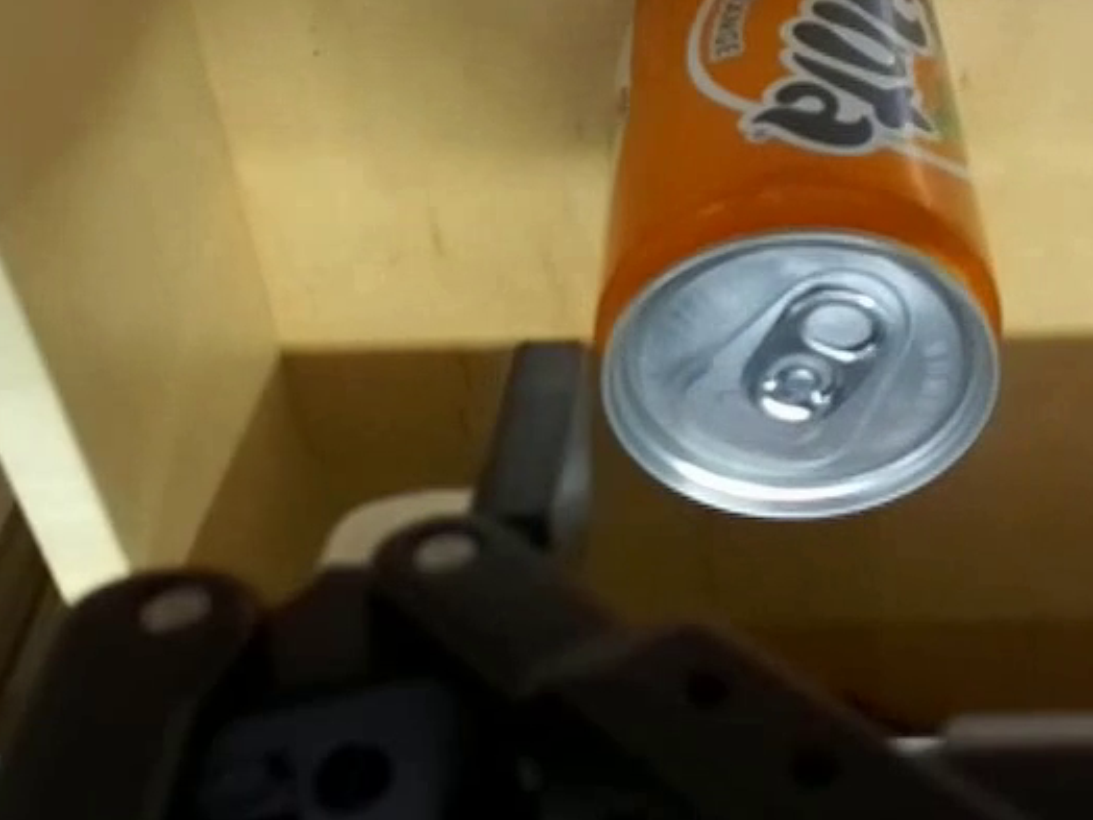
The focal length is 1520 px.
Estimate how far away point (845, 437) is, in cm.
21.1
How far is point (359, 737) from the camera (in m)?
0.11
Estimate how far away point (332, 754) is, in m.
0.11
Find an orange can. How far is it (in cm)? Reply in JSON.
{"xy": [802, 167], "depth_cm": 20.1}
